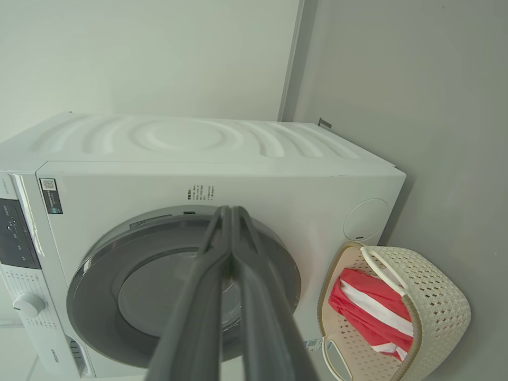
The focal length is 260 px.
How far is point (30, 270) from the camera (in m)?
0.52
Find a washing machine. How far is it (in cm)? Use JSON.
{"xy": [98, 191], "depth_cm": 44.9}
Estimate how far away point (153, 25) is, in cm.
85.2
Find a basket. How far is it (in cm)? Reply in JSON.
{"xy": [435, 300], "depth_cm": 39.5}
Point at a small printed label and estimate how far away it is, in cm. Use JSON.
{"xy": [199, 192], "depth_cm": 45.9}
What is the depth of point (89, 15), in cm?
82.1
